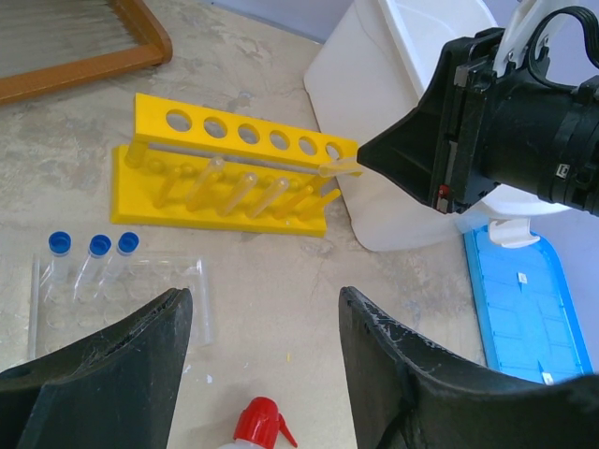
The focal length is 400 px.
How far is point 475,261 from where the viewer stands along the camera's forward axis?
0.608m

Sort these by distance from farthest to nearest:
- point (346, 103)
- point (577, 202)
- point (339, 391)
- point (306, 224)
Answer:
point (346, 103) → point (306, 224) → point (339, 391) → point (577, 202)

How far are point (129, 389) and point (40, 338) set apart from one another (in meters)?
0.267

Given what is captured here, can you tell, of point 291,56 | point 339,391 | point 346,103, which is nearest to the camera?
point 339,391

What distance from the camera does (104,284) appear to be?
1.095 feet

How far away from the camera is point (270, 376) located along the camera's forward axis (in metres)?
0.380

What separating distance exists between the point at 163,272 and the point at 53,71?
0.208 meters

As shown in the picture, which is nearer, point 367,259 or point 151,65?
point 151,65

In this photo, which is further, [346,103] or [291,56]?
[291,56]

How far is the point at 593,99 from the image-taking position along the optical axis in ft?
0.634

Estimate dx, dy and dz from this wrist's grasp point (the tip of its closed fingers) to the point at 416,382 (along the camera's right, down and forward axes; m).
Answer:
(0.032, 0.001, -0.080)

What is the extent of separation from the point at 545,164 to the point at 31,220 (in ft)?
1.193

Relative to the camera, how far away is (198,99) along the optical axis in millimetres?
463

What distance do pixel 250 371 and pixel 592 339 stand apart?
631 millimetres

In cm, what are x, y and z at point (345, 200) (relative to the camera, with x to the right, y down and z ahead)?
(5.8, -3.0, 51.3)

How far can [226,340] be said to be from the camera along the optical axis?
37.2 cm

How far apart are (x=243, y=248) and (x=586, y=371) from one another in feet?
1.970

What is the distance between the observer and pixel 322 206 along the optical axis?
47.1 cm

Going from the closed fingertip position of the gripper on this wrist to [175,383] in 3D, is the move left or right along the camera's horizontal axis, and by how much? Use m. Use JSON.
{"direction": "left", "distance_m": 0.026}

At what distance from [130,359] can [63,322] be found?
27.0 centimetres

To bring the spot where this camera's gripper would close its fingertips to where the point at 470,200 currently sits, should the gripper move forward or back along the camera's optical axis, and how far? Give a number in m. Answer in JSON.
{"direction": "forward", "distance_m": 0.099}

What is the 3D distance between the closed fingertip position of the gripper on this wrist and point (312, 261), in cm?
31.4

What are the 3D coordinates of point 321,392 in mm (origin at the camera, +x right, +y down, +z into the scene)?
(22, 169, 403)

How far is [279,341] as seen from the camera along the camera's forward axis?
400 mm

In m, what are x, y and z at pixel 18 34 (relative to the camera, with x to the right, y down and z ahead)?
(-0.270, -0.183, 0.375)

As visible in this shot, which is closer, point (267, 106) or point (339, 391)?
point (339, 391)

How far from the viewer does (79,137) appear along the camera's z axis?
1.214ft
